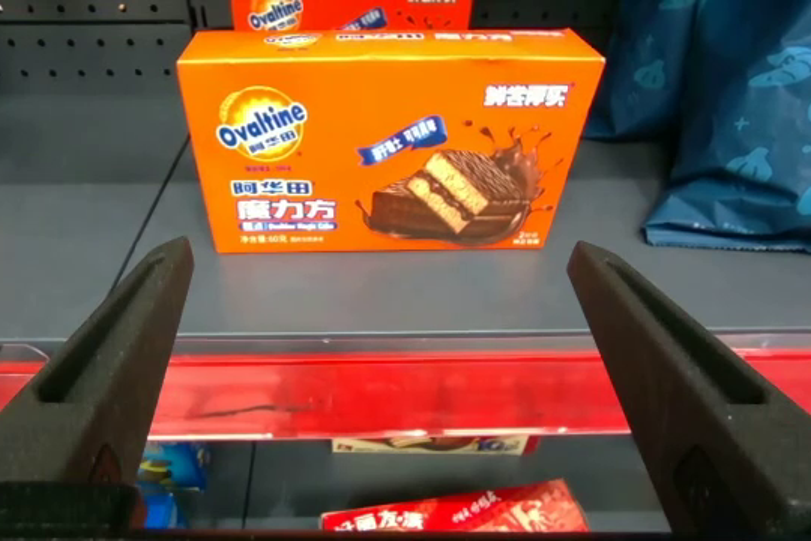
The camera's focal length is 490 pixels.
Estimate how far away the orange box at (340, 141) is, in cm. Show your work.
True size: about 18.3 cm
Endpoints: (193, 142), (577, 140)
Size in pixels = sqrt((577 - 193)^2 + (142 - 140)^2) = 384 px
Distance from the camera = focal length * true size / size in pixels = 490 * 18.3 / 384 = 23.4 cm
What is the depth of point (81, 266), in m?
0.268
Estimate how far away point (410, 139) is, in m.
0.233
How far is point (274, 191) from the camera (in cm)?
24.9
